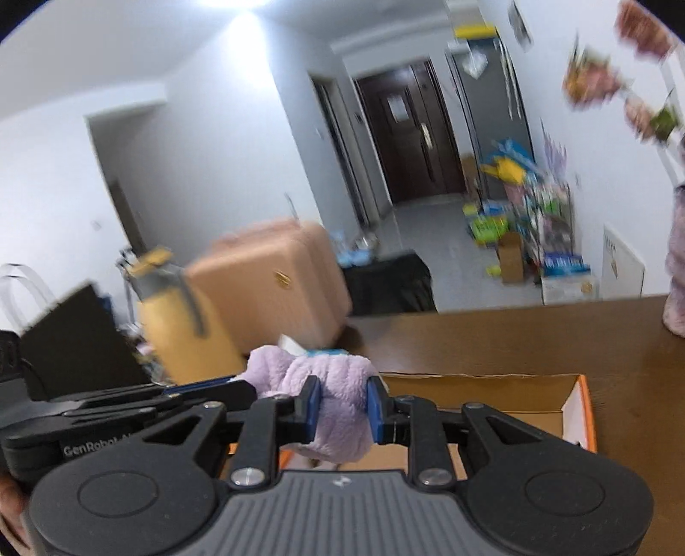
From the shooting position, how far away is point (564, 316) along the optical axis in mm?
476

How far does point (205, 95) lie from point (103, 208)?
1.45 meters

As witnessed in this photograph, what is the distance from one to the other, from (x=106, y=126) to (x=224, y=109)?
192.2 centimetres

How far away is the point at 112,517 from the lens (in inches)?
1.37

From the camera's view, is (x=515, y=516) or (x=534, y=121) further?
(x=534, y=121)

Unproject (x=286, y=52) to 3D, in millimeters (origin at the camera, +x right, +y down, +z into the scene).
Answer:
(-560, -2518, 2332)

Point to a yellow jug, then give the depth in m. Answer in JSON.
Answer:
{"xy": [180, 325], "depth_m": 0.462}

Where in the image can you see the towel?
(326, 385)

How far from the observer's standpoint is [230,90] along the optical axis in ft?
7.49

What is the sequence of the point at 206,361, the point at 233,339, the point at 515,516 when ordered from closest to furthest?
the point at 515,516
the point at 206,361
the point at 233,339

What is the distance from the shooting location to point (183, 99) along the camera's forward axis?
244.2cm

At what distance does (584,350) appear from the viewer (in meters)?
0.39

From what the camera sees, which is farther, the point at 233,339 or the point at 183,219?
the point at 183,219

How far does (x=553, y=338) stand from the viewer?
44.5cm

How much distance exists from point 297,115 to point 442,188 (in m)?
2.54

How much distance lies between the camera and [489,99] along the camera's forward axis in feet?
6.80

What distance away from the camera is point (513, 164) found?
201.9 centimetres

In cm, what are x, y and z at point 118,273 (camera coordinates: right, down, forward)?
(-196.2, -31.4, 226.5)

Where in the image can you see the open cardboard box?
(514, 411)

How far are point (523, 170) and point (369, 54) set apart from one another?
10.210 feet
